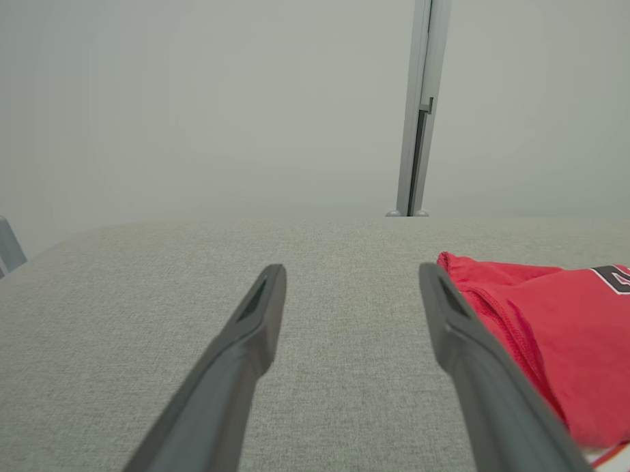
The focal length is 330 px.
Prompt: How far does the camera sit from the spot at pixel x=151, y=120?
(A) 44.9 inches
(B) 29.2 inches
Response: (B) 29.2 inches

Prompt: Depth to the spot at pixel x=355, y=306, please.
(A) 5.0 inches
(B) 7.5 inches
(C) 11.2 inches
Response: (C) 11.2 inches

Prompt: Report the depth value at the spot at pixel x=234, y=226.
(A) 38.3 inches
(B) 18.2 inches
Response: (B) 18.2 inches

